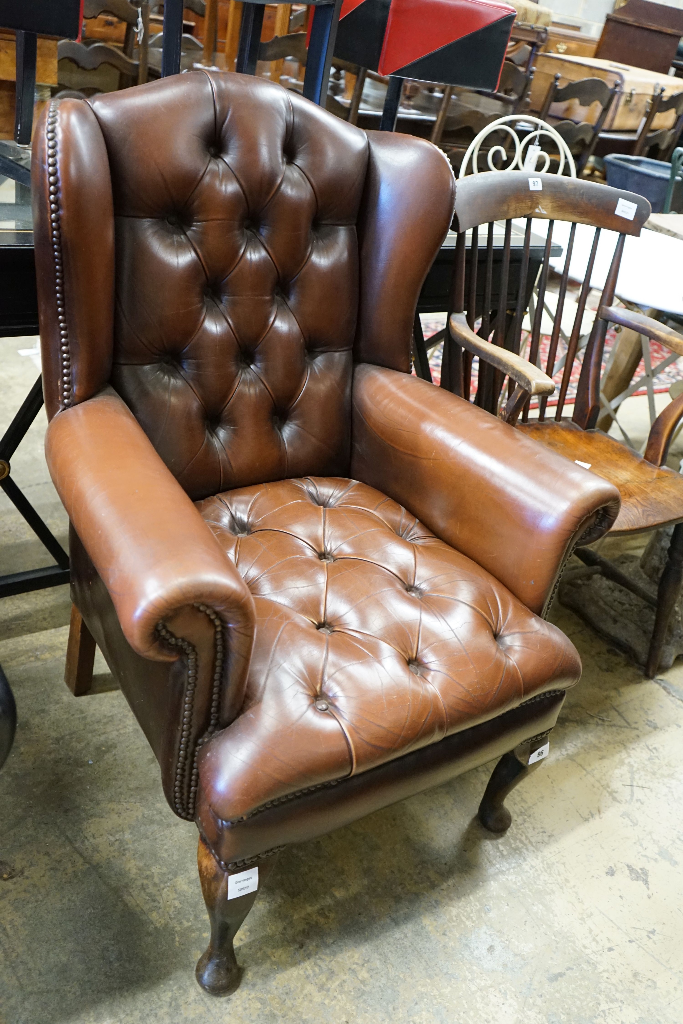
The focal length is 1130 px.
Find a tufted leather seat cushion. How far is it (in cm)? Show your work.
Pixel: (361, 640)
Edges: (253, 662), (551, 625)
Apparent span = √((551 − 253)² + (662 − 625)²) = 300 px
Actual span ≈ 44.5 cm
Depth = focal length × actual span ÷ apparent span = 1130 × 44.5 ÷ 300 = 167.6 cm
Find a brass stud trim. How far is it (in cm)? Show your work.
Pixel: (57, 256)
Edges: (51, 102), (67, 407)
Apparent span = √((67 − 51)² + (407 − 102)²) = 305 px
Actual span ≈ 43.5 cm
Depth = focal length × actual span ÷ apparent span = 1130 × 43.5 ÷ 305 = 161.2 cm
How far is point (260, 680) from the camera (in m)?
1.549
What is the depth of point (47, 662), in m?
2.170
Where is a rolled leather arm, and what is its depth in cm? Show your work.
Pixel: (149, 539)
Edges: (70, 410), (242, 698)
Apparent span = √((242 − 70)² + (698 − 410)²) = 335 px
Actual span ≈ 42.9 cm
Depth = focal length × actual span ÷ apparent span = 1130 × 42.9 ÷ 335 = 144.7 cm
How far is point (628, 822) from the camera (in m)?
2.073
